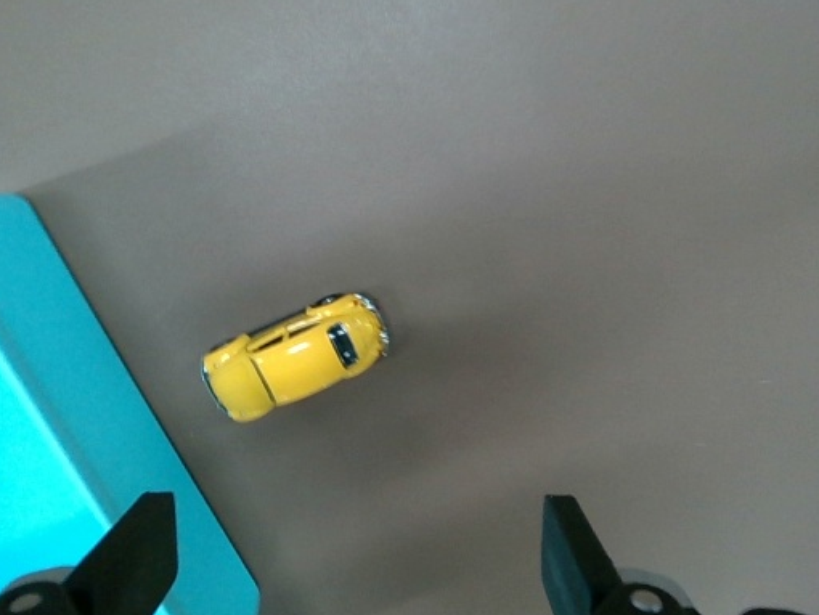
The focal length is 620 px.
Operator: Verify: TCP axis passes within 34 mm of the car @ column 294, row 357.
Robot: Nope.
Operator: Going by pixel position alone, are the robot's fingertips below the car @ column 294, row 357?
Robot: Yep.
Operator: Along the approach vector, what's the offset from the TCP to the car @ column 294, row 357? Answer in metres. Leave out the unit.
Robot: 0.179
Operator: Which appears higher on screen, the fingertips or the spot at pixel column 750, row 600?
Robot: The fingertips.
